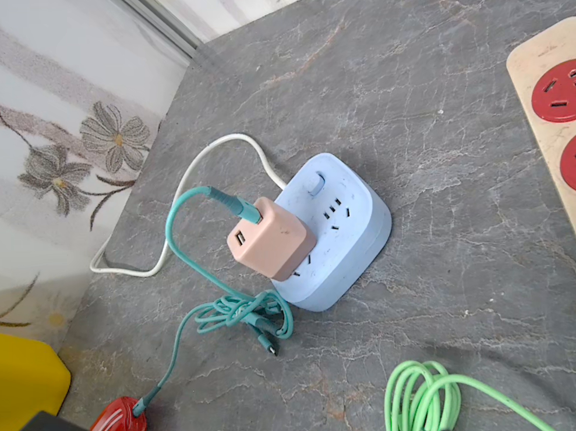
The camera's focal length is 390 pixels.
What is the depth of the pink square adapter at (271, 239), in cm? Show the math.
Real size ≈ 4.4 cm
Edges: (249, 267), (292, 214)
Size in the image = √((292 - 249)² + (267 - 214)²) = 68 px
Depth = focal length × real size / size in the image = 390 × 4.4 / 68 = 25.2 cm
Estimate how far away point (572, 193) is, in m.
0.191
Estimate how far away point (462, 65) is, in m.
0.304
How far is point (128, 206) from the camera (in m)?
0.616
